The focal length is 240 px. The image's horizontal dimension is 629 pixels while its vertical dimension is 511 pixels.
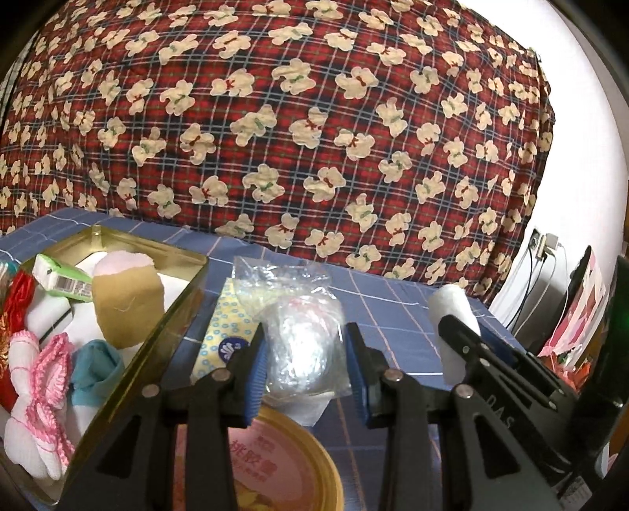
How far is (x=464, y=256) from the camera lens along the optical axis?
0.531 m

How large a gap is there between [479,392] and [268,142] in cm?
42.5

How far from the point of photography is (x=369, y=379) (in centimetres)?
7.6

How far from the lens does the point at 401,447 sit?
0.044m

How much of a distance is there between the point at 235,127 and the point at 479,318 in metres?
0.652

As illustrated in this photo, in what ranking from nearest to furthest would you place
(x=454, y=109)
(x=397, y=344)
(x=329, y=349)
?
(x=329, y=349) → (x=397, y=344) → (x=454, y=109)

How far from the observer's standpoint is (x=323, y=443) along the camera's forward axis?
0.146 metres

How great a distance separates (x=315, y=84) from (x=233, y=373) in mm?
431

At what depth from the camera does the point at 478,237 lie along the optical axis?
20.23 inches

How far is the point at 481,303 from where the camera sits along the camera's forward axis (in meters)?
0.560

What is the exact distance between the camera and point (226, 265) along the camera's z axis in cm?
36.1

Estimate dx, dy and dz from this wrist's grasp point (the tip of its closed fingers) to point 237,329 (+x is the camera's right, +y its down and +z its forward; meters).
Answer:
(-0.051, 0.010, 0.035)

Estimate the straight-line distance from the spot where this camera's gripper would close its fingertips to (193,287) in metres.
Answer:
0.136

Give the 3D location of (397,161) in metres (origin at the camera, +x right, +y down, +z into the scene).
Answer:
(0.176, -0.210, 0.413)

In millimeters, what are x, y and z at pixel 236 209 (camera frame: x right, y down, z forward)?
(-133, -110, 422)

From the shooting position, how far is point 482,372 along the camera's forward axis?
0.083 meters

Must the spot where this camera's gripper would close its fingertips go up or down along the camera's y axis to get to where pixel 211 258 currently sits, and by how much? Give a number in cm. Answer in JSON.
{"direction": "up", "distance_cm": 5.2}

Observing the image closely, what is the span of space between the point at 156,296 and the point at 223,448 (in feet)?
0.518

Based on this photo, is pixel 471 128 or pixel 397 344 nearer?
pixel 397 344

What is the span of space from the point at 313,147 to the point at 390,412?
1.351ft

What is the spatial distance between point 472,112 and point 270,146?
47.2cm

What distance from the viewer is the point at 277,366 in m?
0.107

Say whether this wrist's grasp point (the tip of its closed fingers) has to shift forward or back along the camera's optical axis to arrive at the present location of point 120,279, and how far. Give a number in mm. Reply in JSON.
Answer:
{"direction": "forward", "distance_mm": 21}

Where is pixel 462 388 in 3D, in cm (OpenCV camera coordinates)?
(5.4, 4.2, 6.4)

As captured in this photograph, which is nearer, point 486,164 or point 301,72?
point 301,72

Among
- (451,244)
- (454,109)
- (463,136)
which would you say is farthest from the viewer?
(451,244)

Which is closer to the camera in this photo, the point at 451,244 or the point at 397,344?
the point at 397,344
